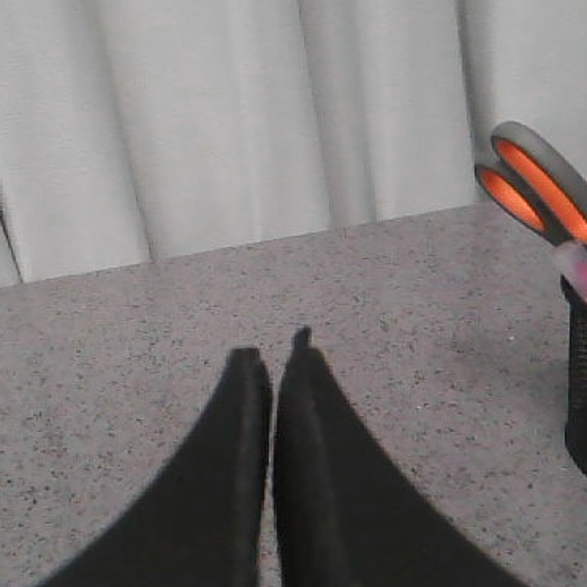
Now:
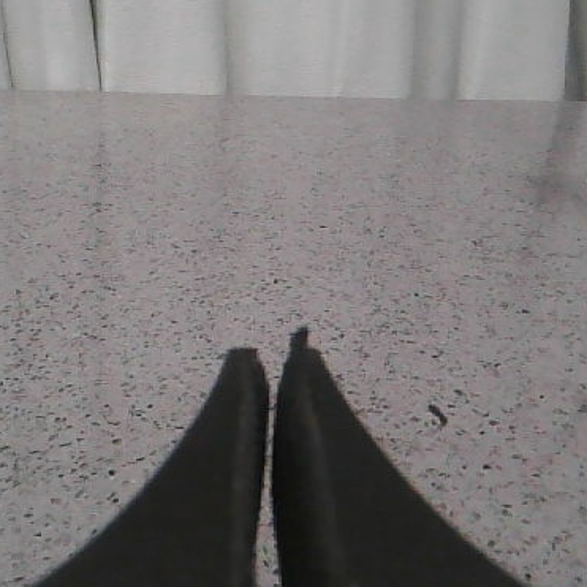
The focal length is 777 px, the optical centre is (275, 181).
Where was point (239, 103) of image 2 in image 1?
[164, 274]
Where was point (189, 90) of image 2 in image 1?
[111, 264]
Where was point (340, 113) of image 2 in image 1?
[266, 269]
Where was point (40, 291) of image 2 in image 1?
out of view
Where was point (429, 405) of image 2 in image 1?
out of view
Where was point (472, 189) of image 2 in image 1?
[402, 373]
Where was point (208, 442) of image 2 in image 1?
on the gripper
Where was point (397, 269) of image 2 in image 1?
hidden
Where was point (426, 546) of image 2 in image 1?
on the gripper
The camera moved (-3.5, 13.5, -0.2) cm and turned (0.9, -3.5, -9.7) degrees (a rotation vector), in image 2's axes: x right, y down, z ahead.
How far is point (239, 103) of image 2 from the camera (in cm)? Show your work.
In image 1: (164, 274)
Lens distortion: small
Without the rotation = (164, 274) rotated by (-0.9, 3.5, 9.7) degrees = (197, 270)
Disparity in y = 270 - 103 = 167 px
Pixels from centre = 270 - 181 = 89 px
Depth = (focal length × move down - pixels from centre × move ahead) / disparity = (777 × 13.5 - 89 × (-0.2)) / 167 = (10489.5 - (-17.8)) / 167 = 10507.3 / 167 = 62.9 cm
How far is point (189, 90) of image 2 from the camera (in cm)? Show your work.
In image 1: (111, 264)
Lens distortion: small
Without the rotation = (111, 264) rotated by (-0.9, 3.5, 9.7) degrees = (147, 251)
Disparity in y = 251 - 90 = 161 px
Pixels from centre = 251 - 181 = 70 px
Depth = (focal length × move down - pixels from centre × move ahead) / disparity = (777 × 13.5 - 70 × (-0.2)) / 161 = (10489.5 - (-14)) / 161 = 10503.5 / 161 = 65.2 cm
